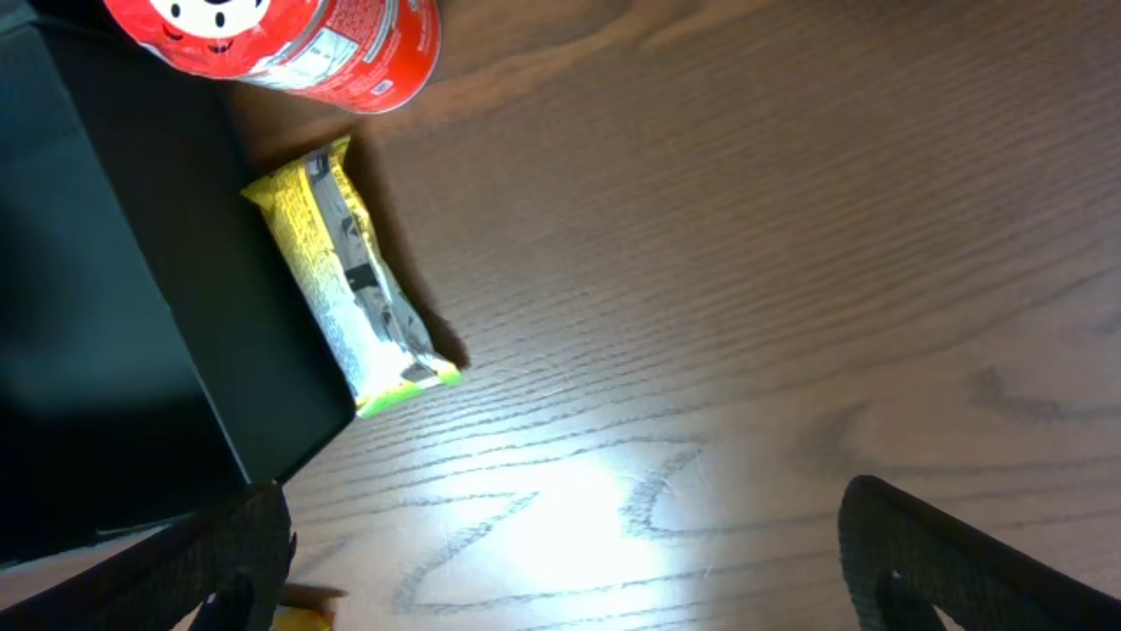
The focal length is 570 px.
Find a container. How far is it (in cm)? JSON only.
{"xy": [337, 51], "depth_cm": 17.7}
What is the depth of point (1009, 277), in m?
0.24
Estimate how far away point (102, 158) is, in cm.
19.0
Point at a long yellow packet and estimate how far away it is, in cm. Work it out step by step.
Pixel: (312, 209)
Opposite edges: (294, 162), (405, 398)
Size in pixels = √((405 - 294)² + (398 - 162)²) = 261 px
Physical size ≈ 11.7 cm
Depth = focal length × physical size / size in pixels = 570 × 11.7 / 261 = 25.6 cm
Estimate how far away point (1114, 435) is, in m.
0.25
